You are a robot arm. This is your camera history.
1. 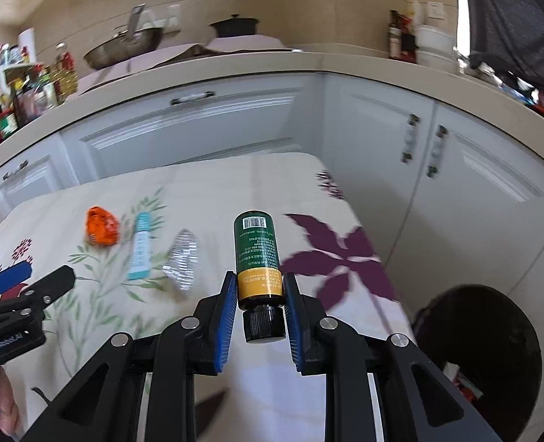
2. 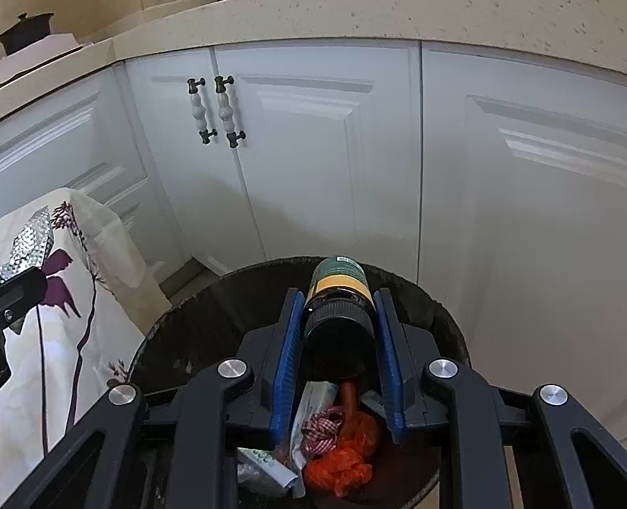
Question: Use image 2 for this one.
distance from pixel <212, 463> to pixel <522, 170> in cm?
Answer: 34 cm.

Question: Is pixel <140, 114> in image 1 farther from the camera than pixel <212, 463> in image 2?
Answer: Yes.

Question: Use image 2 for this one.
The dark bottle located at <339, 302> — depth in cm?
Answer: 11 cm.

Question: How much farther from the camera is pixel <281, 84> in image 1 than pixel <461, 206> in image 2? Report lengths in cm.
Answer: 24 cm.

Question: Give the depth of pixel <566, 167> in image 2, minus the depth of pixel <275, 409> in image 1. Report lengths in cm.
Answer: 15 cm.

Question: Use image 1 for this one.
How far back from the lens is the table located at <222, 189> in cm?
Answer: 30 cm.

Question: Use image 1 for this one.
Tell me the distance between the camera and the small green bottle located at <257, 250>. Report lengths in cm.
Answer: 12 cm.

